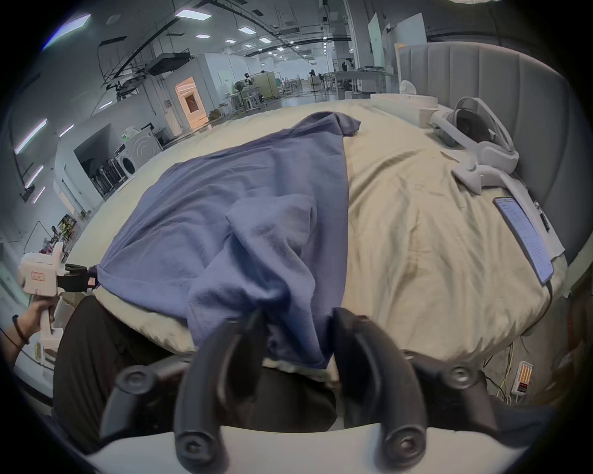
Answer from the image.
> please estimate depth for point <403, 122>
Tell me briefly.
Maybe 38.5cm.
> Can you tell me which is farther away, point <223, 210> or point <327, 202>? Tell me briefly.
It's point <223, 210>.
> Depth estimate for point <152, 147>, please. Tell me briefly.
Looks like 192.7cm.
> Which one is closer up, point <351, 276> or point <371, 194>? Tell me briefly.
Point <351, 276>, it seems.
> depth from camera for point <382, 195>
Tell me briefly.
About 19.3cm from the camera.
